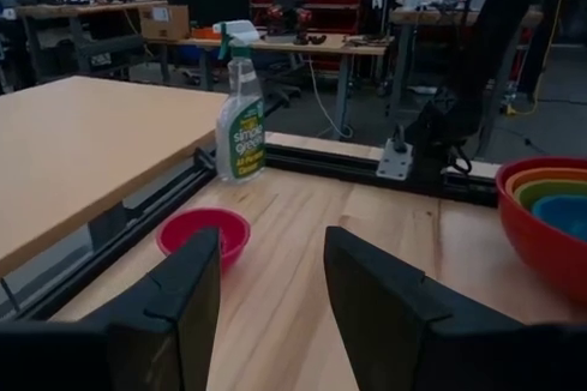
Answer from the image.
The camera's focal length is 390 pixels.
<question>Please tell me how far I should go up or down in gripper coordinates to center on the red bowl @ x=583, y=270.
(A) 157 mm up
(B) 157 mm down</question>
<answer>(B) 157 mm down</answer>
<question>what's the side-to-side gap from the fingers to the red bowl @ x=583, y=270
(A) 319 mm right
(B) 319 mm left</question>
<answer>(A) 319 mm right</answer>
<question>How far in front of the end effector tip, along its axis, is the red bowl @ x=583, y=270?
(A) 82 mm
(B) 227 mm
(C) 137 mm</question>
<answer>(B) 227 mm</answer>
